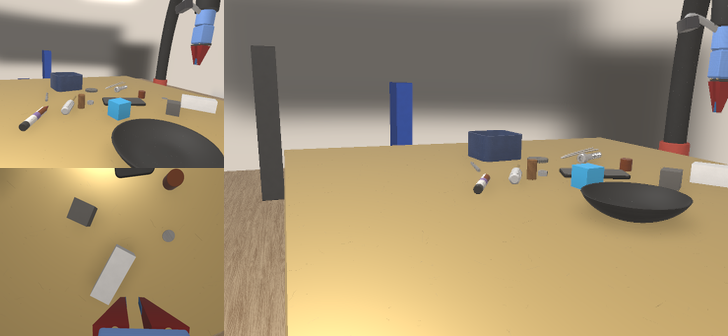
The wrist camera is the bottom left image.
Tell me how far into the scene the cylinder located at (173, 179) sits, measured from the camera. (in cm)

25.9

The point at (175, 193): more than 50 cm from the lens or not? Reply YES or NO.

NO

Can you measure the point at (141, 327) to the block located at (112, 274)? (in cm)

14.9

What's the 3D distance the point at (127, 332) to the cylinder located at (173, 179)? (in cm)

25.4

From the camera's point of view, is the point at (127, 332) or the coin located at (168, 235) farther away?

coin located at (168, 235)

Which of the two, the block located at (112, 274) or the point at (39, 259), is further from the camera?

point at (39, 259)

In this photo, does the point at (141, 327) lie less than 20 cm from the point the shot was taken from? Reply YES or NO.

NO

For this image, determine the depth of the point at (172, 289). (in cm)

32.0

